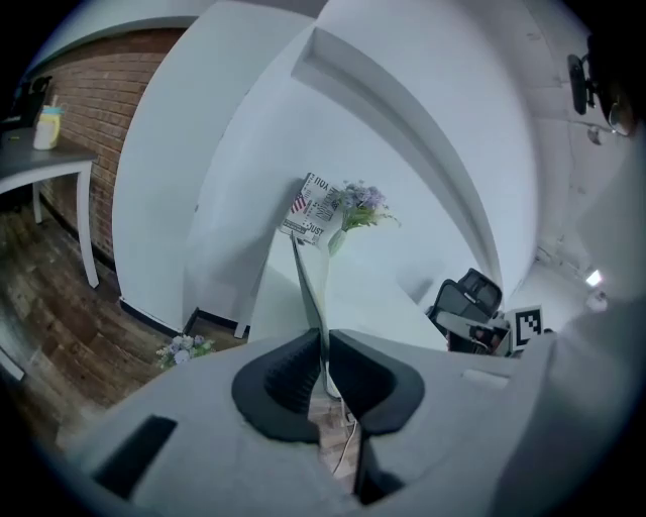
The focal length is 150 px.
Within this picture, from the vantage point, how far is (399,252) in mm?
860

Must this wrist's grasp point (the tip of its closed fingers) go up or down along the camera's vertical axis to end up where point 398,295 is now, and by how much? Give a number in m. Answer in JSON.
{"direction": "down", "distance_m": 0.152}

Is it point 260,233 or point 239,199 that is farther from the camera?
point 260,233

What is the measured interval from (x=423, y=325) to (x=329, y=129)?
0.899 meters

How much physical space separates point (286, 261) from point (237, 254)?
1.290 ft

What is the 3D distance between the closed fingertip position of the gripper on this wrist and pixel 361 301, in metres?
0.368

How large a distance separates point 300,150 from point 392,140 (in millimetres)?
426

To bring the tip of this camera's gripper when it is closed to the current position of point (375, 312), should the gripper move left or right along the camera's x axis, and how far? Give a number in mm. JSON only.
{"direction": "right", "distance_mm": 152}

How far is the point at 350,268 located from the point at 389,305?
23.4 cm

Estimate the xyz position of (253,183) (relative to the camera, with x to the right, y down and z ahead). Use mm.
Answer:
(-279, -289, 546)

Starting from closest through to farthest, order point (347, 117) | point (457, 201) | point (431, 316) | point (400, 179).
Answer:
1. point (347, 117)
2. point (400, 179)
3. point (457, 201)
4. point (431, 316)

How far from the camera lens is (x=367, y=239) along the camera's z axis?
2.530 ft

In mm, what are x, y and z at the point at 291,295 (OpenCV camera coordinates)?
(-64, 80, 294)

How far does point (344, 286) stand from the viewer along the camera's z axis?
48.4 centimetres

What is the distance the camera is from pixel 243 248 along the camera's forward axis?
65.5cm

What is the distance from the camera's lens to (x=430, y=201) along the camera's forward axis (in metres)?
0.752

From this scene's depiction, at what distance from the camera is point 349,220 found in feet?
1.946

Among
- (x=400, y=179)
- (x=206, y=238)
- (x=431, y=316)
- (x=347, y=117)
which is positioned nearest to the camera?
(x=347, y=117)

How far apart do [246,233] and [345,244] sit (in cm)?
47.0

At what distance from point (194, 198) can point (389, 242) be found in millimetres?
886

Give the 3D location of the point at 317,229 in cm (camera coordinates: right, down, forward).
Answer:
(-2.6, -10.9, 64.3)

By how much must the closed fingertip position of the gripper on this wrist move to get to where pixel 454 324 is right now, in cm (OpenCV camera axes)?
(22.0, 6.8, 9.3)

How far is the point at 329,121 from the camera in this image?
496 mm

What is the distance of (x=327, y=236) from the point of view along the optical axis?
0.672m

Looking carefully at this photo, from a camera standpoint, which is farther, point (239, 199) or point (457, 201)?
point (457, 201)

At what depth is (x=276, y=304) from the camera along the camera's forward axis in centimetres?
24.9

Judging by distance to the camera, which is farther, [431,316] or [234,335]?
[431,316]
